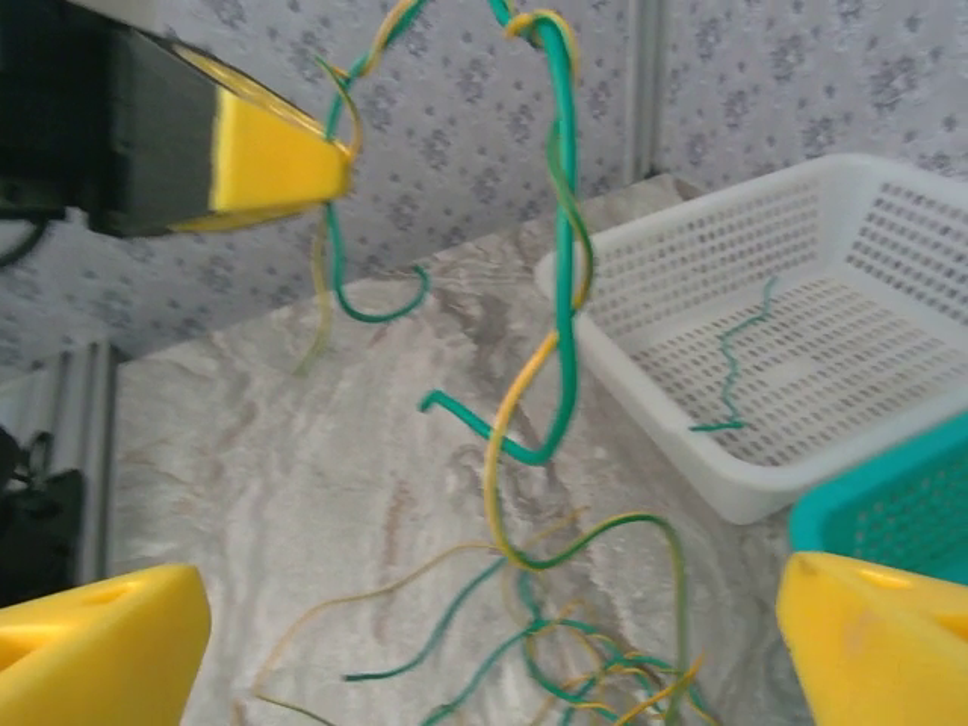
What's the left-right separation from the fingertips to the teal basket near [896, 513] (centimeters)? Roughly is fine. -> For the teal basket near [896, 513]: 21 centimeters right.
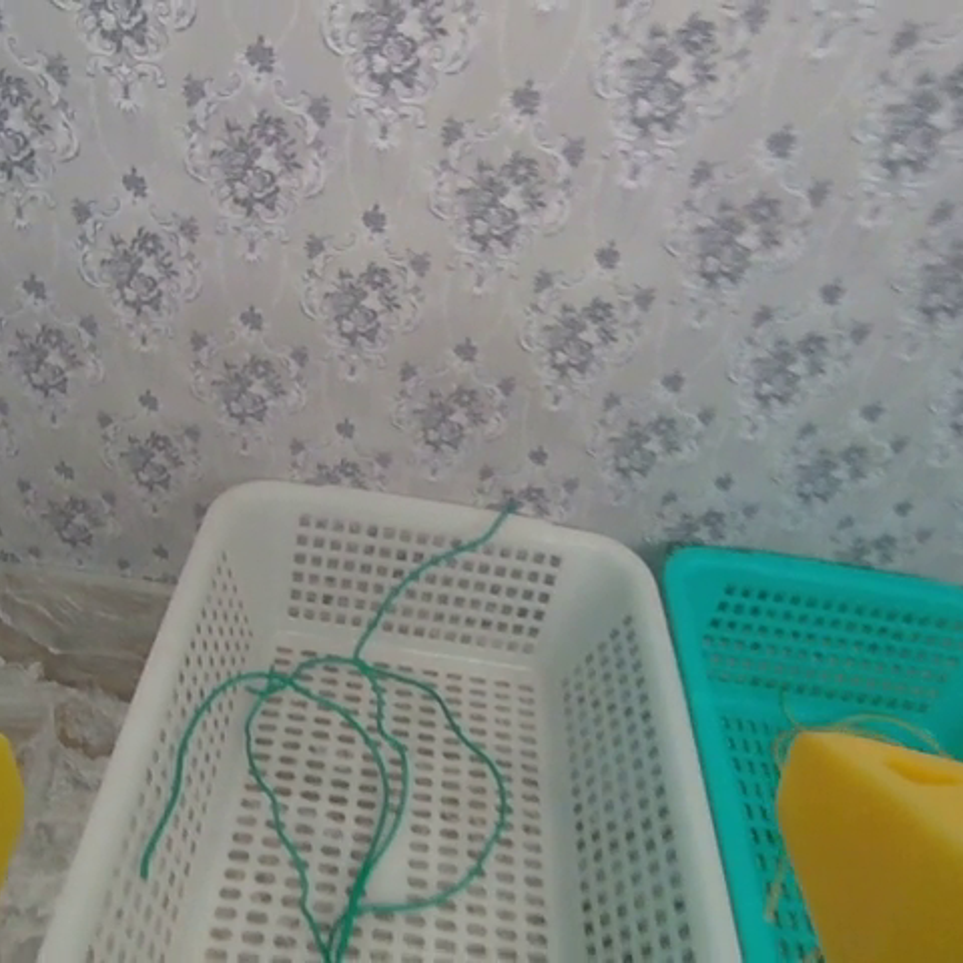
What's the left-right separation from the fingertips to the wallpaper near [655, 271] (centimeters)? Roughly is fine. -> For the wallpaper near [655, 271]: 13 centimeters right.
